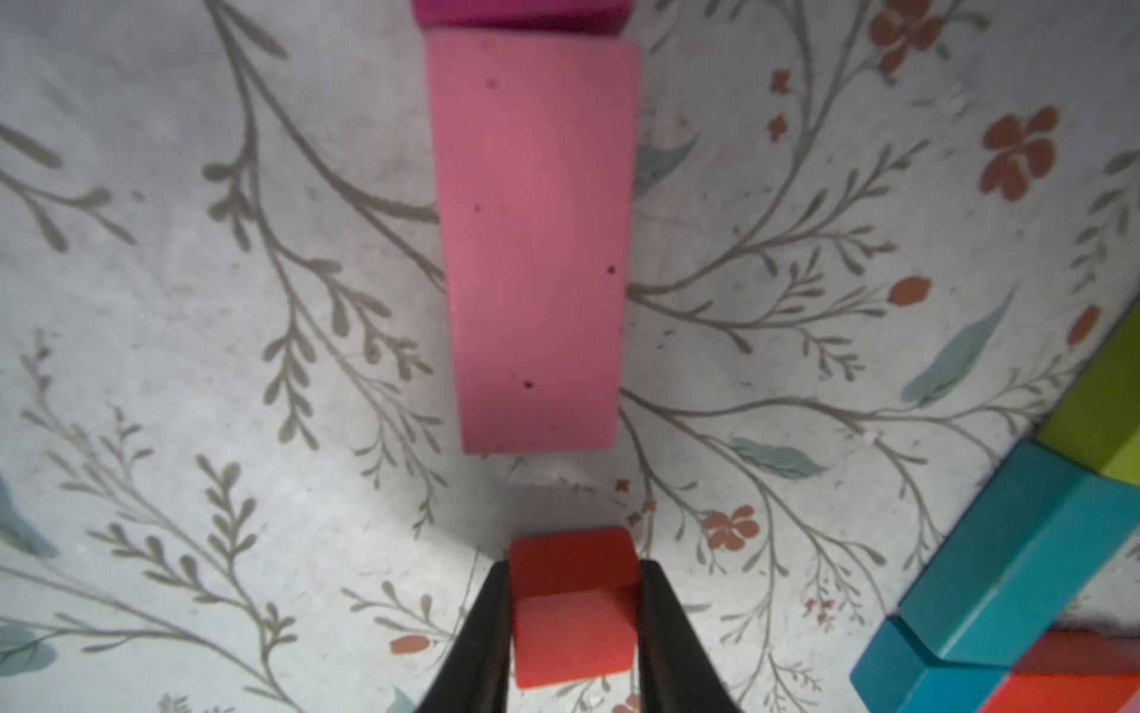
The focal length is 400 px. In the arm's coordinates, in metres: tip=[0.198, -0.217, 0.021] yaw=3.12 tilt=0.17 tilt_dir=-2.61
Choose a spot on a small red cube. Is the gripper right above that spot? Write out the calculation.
Small red cube: pixel (573, 617)
Where the gripper would land: (569, 581)
Error right in the picture ≈ -0.001 m
Error up in the picture ≈ -0.001 m
Picture right, in the arm's axes = (cos(yaw), sin(yaw)) = (cos(3.12), sin(3.12)) = (-1.000, 0.022)
Picture up, in the arm's axes = (-sin(yaw), cos(yaw)) = (-0.022, -1.000)
Move = error right · picture right + error up · picture up = -0.001 · (-1.000, 0.022) + (-0.001) · (-0.022, -1.000) = (0.001, 0.001) m
Goal = tip + move = (0.198, -0.217) + (0.001, 0.001) = (0.199, -0.216) m
Distance to move = √(0.001² + 0.001²) = 0.001 m
Lined up (within 0.02 m)? 0.001 < 0.02, so yes
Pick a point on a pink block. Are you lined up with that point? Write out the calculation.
Pink block: pixel (534, 246)
Where the gripper would land: (569, 581)
Error right in the picture ≈ -0.007 m
Error up in the picture ≈ 0.074 m
Picture right, in the arm's axes = (cos(yaw), sin(yaw)) = (cos(3.12), sin(3.12)) = (-1.000, 0.022)
Picture up, in the arm's axes = (-sin(yaw), cos(yaw)) = (-0.022, -1.000)
Move = error right · picture right + error up · picture up = -0.007 · (-1.000, 0.022) + 0.074 · (-0.022, -1.000) = (0.005, -0.074) m
Goal = tip + move = (0.198, -0.217) + (0.005, -0.074) = (0.203, -0.291) m
Distance to move = √(0.005² + (-0.074)²) = 0.074 m
Lined up (within 0.02 m)? 0.074 ≥ 0.02, so no
